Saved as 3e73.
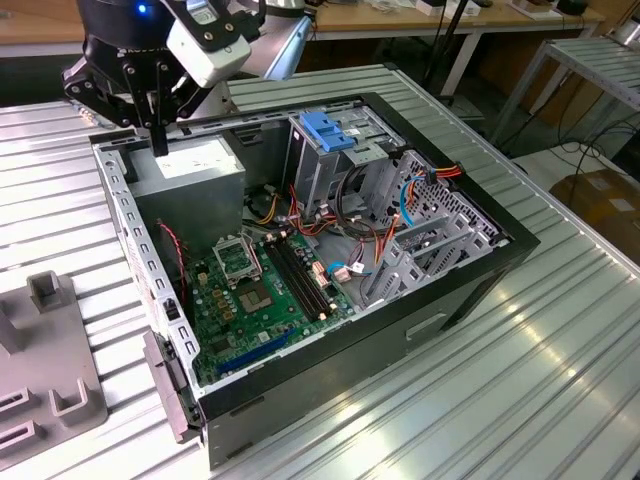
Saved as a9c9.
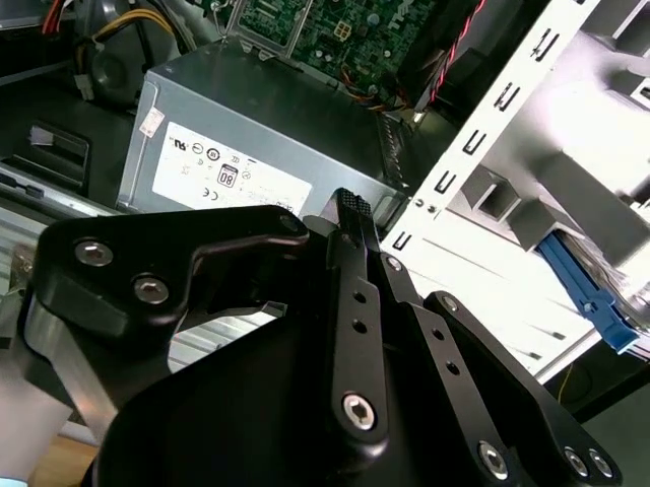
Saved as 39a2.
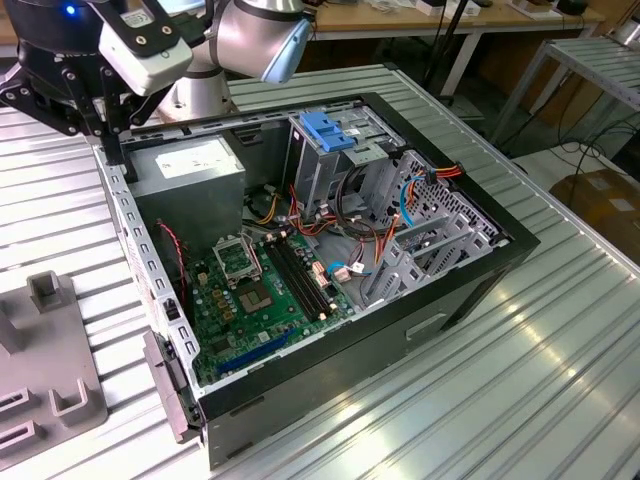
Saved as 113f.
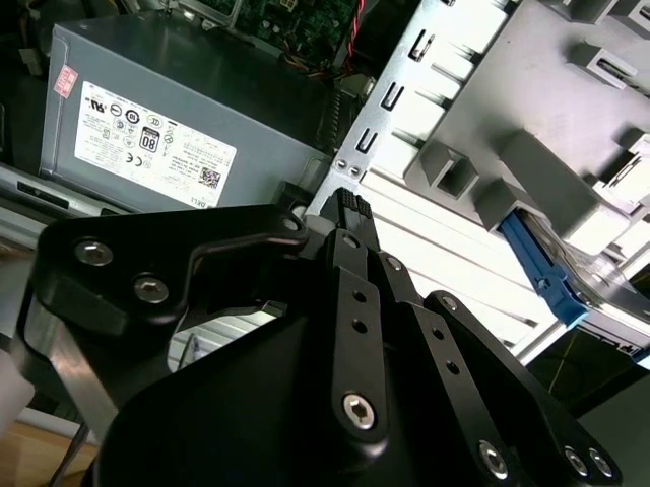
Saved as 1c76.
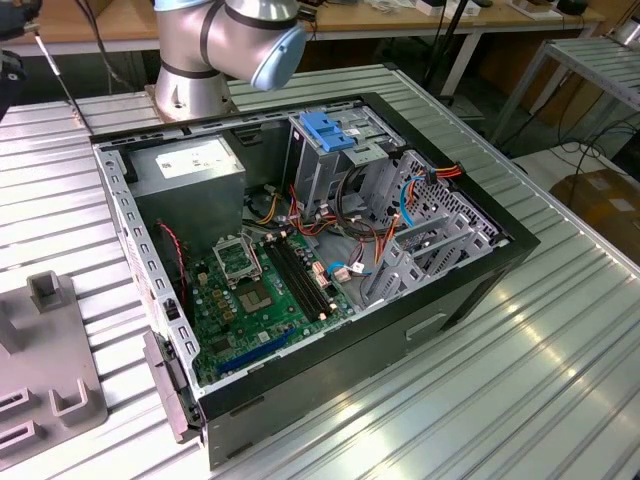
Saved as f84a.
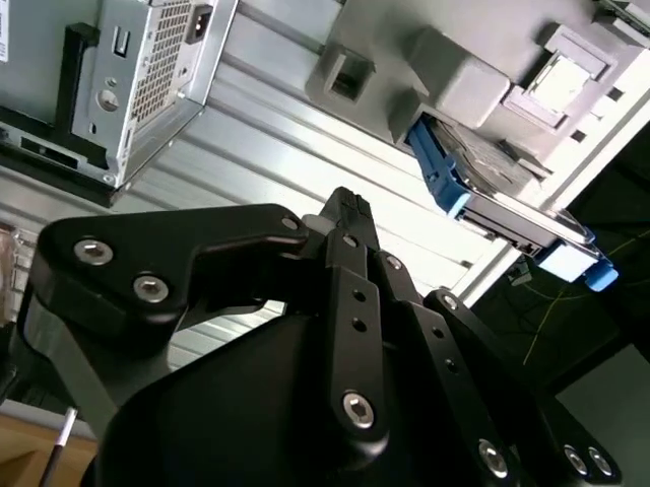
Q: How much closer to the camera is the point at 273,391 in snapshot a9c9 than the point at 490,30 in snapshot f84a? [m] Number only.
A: 0.230
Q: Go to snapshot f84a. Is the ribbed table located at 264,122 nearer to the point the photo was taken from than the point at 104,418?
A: Nope.
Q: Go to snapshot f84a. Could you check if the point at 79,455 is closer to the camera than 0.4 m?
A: Nope.
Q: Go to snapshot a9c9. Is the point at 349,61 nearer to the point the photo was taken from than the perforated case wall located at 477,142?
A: Nope.
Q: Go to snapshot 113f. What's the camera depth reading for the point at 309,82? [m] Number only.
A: 0.296
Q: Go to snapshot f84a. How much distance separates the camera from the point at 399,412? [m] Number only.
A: 0.078
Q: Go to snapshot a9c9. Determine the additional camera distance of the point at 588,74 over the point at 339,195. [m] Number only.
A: 0.161
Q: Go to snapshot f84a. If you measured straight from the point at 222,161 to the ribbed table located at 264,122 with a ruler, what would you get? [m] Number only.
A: 0.057
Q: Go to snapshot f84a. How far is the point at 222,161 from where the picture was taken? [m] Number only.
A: 0.376
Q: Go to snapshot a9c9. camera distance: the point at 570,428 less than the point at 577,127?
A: Yep.
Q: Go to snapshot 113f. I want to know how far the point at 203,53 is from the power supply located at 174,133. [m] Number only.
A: 0.070
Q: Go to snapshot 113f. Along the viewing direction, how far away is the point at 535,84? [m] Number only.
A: 0.319
